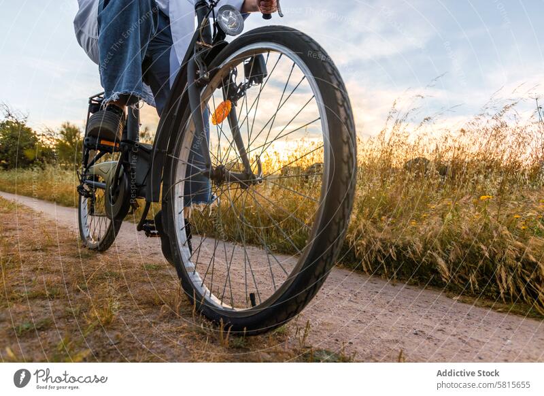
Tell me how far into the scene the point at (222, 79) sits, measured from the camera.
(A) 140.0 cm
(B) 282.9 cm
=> A
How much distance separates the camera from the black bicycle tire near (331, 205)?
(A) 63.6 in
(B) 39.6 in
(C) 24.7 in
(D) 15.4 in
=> B
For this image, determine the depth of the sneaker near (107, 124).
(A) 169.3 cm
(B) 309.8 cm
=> A
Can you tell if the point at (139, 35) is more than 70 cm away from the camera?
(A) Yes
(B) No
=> A
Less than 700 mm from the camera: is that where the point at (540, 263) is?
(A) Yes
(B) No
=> B
